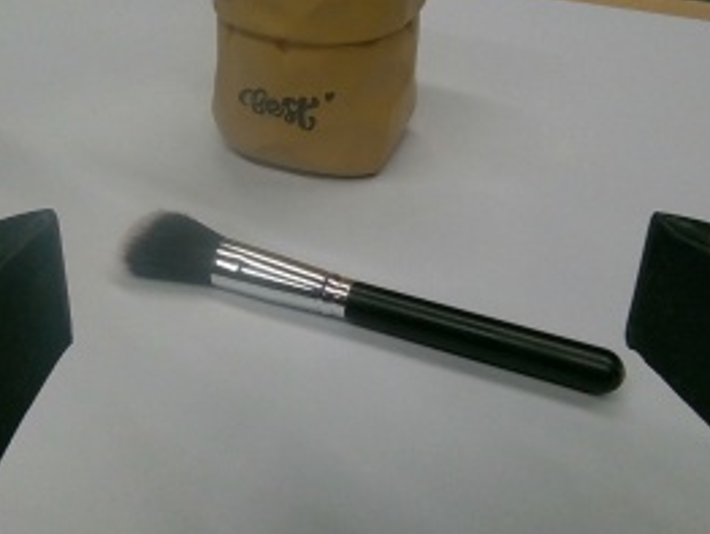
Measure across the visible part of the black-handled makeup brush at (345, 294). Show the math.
Real size ≈ 14.6 cm
Edge pixels: (132, 238), (622, 367)
Size in the image = sqrt((622 - 132)^2 + (367 - 238)^2) = 507 px
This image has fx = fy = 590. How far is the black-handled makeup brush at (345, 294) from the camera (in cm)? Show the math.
Depth = focal length * real size / size in the image = 590 * 14.6 / 507 = 17.0 cm
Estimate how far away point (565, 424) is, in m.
0.150
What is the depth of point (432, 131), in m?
0.260
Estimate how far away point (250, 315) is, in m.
0.184
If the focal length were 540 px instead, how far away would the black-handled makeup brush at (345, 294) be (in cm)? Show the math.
Depth = focal length * real size / size in the image = 540 * 14.6 / 507 = 15.6 cm
